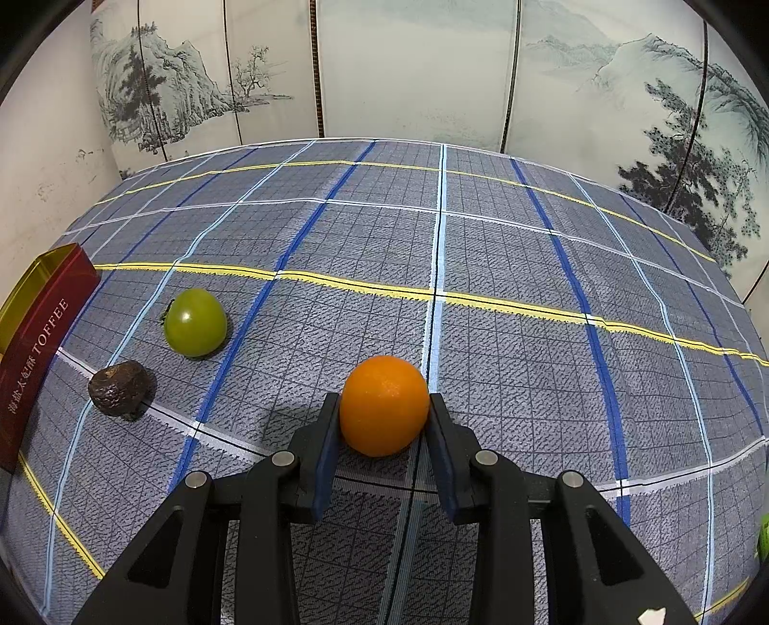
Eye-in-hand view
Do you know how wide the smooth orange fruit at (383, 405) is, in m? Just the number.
0.03

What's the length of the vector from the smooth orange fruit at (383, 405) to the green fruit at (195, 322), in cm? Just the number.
10

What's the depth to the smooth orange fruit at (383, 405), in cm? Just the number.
10

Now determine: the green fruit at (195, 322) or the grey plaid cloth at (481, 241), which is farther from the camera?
grey plaid cloth

